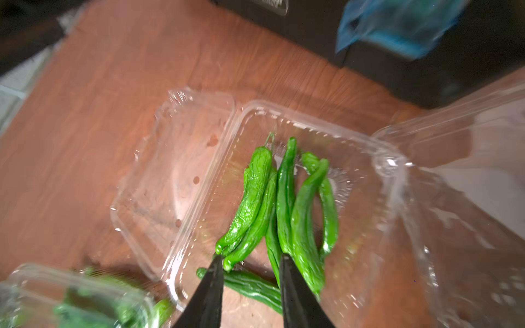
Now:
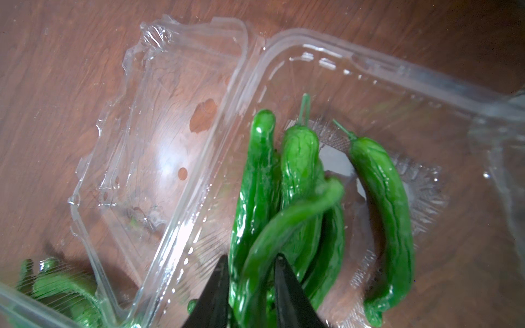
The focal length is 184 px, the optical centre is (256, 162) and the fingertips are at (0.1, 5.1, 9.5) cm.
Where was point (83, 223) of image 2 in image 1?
[122, 222]
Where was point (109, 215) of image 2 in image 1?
[138, 218]
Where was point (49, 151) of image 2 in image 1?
[93, 183]
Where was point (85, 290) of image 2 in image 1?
[124, 281]
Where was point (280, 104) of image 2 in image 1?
[253, 136]
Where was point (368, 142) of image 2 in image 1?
[308, 154]
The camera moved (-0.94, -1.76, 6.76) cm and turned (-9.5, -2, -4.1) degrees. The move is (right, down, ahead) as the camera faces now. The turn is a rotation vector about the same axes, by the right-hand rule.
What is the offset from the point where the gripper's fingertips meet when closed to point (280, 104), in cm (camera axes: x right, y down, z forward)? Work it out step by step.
Same point in image 1: (253, 136)
Lens distortion: small
Without the rotation = (253, 136) rotated by (9.5, 2, 4.1) degrees = (263, 104)
Shift in x = 263 - 280 = -17 px
Pixels from centre = 263 - 256 = 7 px
Depth = (focal length * move right - pixels from centre * move ahead) / shift = (184 * (-0.94) - 7 * 6.76) / (-17) = (-172.96 - 47.32) / (-17) = -220.28 / (-17) = 13.0 cm
Right of the camera ~ 1.7 cm
Down from the camera ~ -3.8 cm
Offset = (right, down, depth) - fingertips = (1.7, -3.8, 13.0) - (0.1, 5.1, 9.5) = (1.6, -8.9, 3.5) cm
Would closing now pinch that exact spot? no
